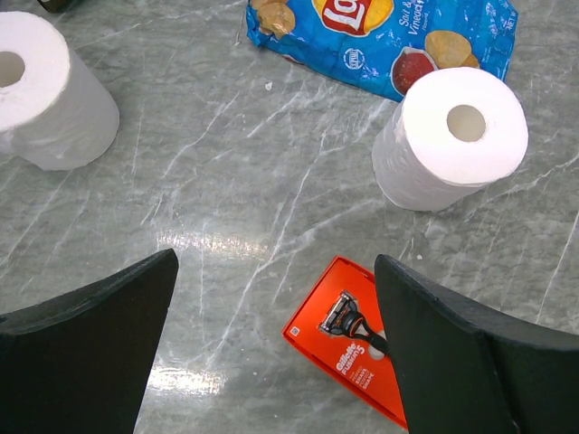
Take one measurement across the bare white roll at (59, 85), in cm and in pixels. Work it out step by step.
Real size ~ 13.1 cm
Edges: (59, 33), (59, 169)
Size in pixels = 169 - 33 = 136 px
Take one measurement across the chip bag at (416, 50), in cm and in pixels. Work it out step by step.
Real size ~ 27.2 cm
Edges: (274, 50), (512, 50)
Size in pixels = 512 - 274 = 238 px
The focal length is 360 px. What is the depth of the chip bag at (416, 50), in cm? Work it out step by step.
Depth = focal length * real size / size in pixels = 360 * 27.2 / 238 = 41.1 cm
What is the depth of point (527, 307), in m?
0.373
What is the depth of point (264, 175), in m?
0.390
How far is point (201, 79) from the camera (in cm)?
41.1
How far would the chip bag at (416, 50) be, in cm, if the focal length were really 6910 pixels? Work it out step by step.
Depth = focal length * real size / size in pixels = 6910 * 27.2 / 238 = 789.7 cm
